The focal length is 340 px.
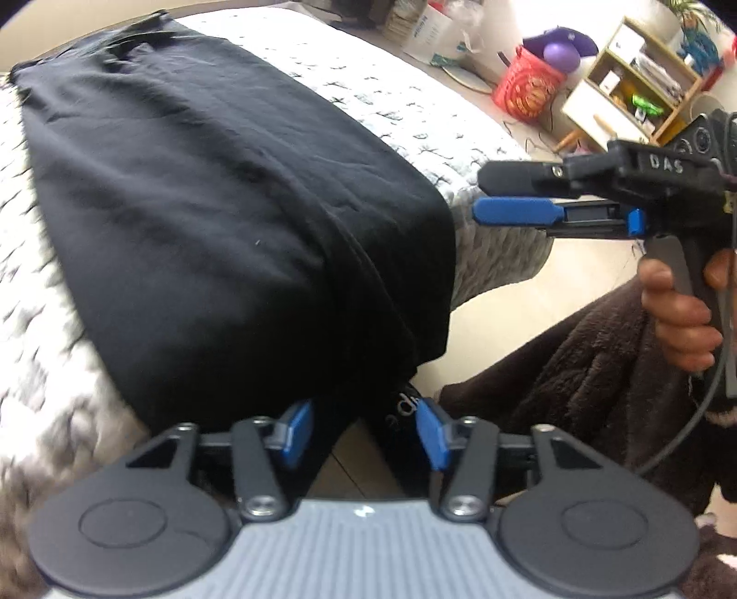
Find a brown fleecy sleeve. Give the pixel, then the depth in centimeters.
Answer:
(576, 369), 28.2 centimeters

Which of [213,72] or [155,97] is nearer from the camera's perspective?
[155,97]

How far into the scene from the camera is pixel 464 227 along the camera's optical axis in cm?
19.3

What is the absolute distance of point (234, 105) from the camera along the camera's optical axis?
0.531 ft

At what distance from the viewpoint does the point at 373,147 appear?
176 millimetres

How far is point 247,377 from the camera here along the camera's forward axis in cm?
11.4

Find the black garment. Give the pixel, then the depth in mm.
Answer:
(231, 193), 131 mm

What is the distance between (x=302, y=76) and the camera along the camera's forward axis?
0.20 meters

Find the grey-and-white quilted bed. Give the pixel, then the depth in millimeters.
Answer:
[405,110], 214 millimeters

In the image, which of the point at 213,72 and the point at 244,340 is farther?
the point at 213,72

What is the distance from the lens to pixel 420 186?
17.2 cm

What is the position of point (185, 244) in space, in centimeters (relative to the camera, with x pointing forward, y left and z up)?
(11.5, 6.7, 3.0)

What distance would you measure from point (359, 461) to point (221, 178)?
438 millimetres

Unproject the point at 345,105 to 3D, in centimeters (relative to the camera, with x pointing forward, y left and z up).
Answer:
(19.6, 1.2, 14.6)

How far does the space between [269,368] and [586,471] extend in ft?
0.34

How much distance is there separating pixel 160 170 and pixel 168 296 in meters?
0.07

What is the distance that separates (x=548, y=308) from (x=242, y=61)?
0.84 metres

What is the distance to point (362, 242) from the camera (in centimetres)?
14.2

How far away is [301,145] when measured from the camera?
0.16 m

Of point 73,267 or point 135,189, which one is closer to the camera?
point 73,267
